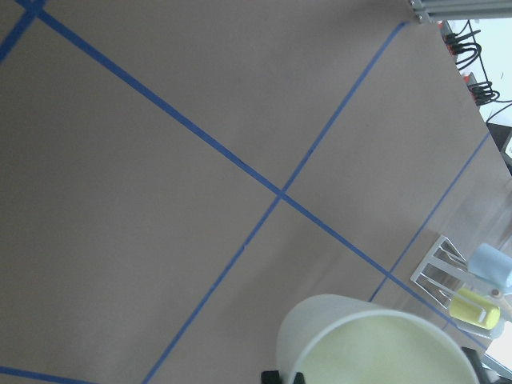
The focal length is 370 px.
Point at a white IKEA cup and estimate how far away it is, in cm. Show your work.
Pixel: (324, 318)
Endpoints: (277, 339), (450, 339)
Apparent size = 450 - 277 = 173 px
True size: about 11.1 cm
Depth = focal length * true size / apparent size = 370 * 11.1 / 173 = 23.7 cm
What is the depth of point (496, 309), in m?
0.808
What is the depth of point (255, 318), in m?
0.669
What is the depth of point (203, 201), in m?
0.535
